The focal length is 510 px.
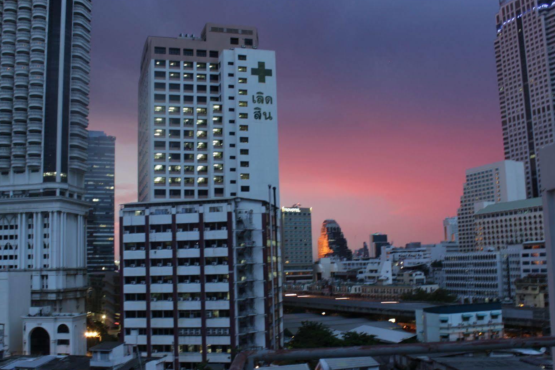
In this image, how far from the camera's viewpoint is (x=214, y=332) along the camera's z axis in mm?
34207

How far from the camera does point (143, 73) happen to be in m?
59.2

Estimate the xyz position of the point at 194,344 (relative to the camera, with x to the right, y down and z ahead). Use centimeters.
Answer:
(-565, 1079, 3426)

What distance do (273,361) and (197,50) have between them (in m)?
54.9

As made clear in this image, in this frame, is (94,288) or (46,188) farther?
(94,288)

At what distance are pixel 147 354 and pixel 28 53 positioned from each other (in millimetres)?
38255

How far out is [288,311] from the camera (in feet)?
252

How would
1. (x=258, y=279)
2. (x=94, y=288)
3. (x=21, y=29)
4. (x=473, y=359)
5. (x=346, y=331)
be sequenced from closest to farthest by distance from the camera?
(x=473, y=359) < (x=258, y=279) < (x=346, y=331) < (x=21, y=29) < (x=94, y=288)

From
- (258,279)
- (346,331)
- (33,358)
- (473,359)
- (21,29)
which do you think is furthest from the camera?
(21,29)

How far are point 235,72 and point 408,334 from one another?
30.9m

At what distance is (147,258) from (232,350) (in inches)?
344

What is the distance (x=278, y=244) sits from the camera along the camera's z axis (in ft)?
141

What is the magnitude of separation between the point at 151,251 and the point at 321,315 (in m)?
39.6

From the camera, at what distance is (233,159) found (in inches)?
2071

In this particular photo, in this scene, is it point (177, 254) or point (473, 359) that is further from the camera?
point (177, 254)

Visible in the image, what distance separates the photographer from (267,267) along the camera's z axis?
36.8 m

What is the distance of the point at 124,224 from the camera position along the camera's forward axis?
36.7 meters

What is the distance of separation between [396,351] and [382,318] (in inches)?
2490

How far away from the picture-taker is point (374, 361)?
93.9 ft

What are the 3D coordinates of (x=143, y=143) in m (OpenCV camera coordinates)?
(-15.38, -4.69, 58.24)

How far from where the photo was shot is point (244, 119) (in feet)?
175

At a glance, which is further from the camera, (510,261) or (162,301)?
(510,261)

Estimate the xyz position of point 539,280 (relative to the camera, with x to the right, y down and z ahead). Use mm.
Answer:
(32289, 11760, 63498)
